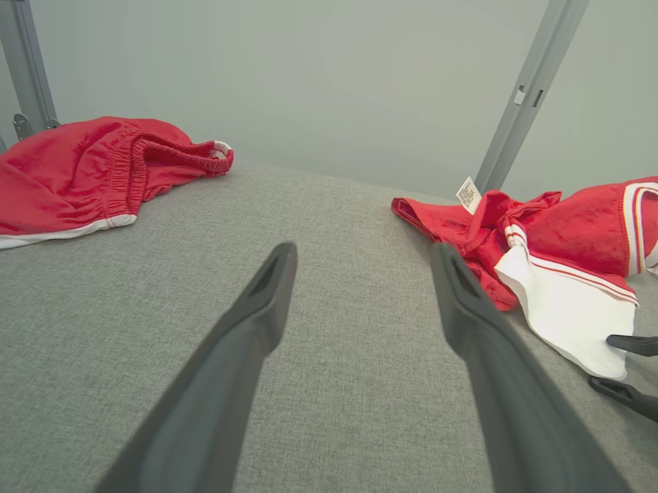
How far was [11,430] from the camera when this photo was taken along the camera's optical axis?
0.174 m

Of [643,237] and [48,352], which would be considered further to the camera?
[643,237]

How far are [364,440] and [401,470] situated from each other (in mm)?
24

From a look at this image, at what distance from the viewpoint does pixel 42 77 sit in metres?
0.708

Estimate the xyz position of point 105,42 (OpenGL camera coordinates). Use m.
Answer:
(-0.440, 0.403, -0.659)

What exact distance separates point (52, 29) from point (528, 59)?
93.5 cm

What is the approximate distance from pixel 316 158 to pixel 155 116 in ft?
1.176

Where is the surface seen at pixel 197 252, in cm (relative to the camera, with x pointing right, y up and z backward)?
(-11.0, -0.5, -28.9)

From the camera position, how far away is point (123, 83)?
2.312ft

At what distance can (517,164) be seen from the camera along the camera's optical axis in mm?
728

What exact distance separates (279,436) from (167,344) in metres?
0.093

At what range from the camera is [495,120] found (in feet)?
2.205

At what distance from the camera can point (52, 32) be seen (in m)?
0.656

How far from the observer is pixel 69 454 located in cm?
17.0

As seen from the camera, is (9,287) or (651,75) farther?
(651,75)

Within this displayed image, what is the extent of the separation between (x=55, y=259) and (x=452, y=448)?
1.024ft

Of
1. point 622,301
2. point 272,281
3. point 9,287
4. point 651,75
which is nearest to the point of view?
point 272,281

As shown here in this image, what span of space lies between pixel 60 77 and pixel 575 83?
41.99 inches

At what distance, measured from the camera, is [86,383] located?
197 millimetres

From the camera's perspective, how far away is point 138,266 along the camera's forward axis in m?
0.269

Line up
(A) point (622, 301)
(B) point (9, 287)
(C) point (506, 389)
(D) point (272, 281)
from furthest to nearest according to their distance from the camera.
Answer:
(A) point (622, 301) → (B) point (9, 287) → (D) point (272, 281) → (C) point (506, 389)

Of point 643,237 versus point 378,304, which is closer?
point 378,304

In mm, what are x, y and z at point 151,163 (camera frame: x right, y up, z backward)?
(-181, 85, -349)
